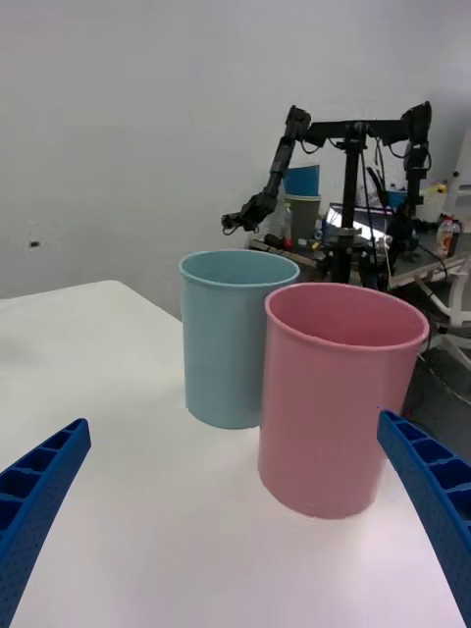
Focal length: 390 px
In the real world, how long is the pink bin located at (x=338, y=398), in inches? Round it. Approx. 10 in.
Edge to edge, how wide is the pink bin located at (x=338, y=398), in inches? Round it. Approx. 6 in.
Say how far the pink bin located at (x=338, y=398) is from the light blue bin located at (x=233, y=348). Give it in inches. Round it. Approx. 7 in.
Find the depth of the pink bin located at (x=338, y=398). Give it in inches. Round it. Approx. 14 in.
